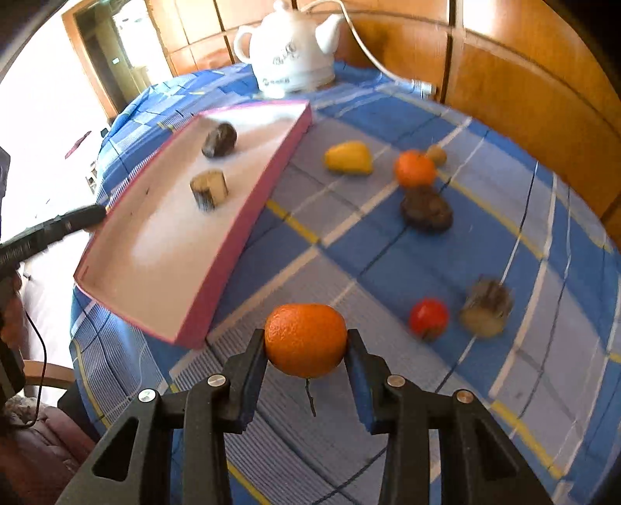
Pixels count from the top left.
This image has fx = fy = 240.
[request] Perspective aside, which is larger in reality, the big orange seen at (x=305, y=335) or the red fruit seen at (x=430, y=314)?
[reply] The big orange
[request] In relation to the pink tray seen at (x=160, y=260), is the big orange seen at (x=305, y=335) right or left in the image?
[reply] Right
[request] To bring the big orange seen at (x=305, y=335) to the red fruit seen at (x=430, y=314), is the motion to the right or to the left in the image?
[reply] Right
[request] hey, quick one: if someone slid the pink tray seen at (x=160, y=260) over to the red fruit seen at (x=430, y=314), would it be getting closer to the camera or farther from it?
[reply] Closer
